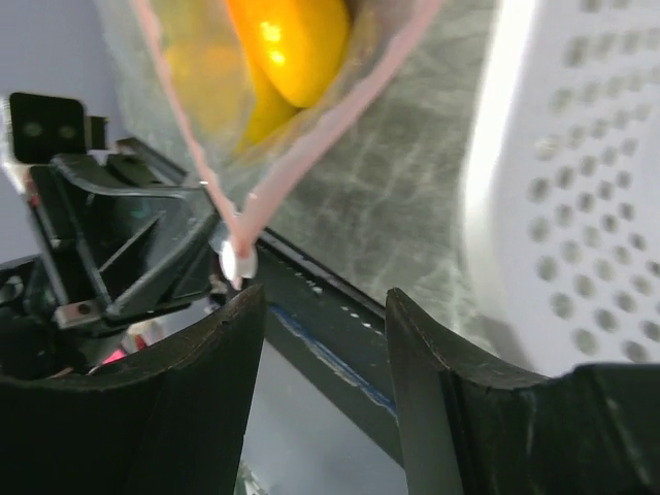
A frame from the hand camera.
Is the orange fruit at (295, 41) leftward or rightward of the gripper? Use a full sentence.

In the photo, the orange fruit at (295, 41) is found to the left of the gripper.

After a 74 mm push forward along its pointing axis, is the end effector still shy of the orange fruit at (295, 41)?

Yep

